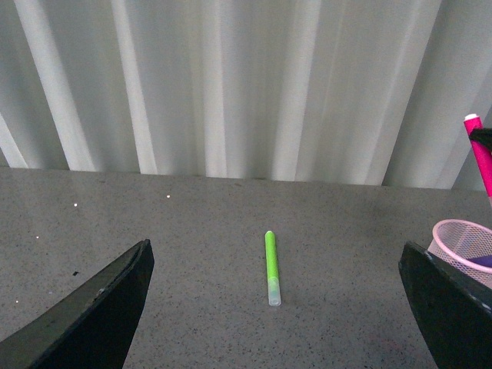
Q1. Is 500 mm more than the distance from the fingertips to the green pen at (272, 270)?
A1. Yes.

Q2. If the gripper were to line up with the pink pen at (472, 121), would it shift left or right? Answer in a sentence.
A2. In the photo, the pink pen at (472, 121) is found to the right of the gripper.

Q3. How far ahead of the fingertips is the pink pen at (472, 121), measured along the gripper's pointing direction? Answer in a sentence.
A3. The gripper's remaining advance to be level with the pink pen at (472, 121) is 9.0 in.

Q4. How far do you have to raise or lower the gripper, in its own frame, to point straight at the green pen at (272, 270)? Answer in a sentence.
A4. The TCP, moving up or down in the gripper frame to center on the green pen at (272, 270), needs to go 9.8 in down.

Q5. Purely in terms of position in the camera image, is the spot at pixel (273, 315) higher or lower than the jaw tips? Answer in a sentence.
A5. In the camera image, the spot at pixel (273, 315) appears lower than the jaw tips.

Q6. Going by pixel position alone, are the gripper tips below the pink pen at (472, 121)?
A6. Yes.

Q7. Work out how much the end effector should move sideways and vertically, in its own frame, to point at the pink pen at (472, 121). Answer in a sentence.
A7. Aligning the claw with the pink pen at (472, 121) in the gripper's frame takes 8.9 in right and 1.1 in down.

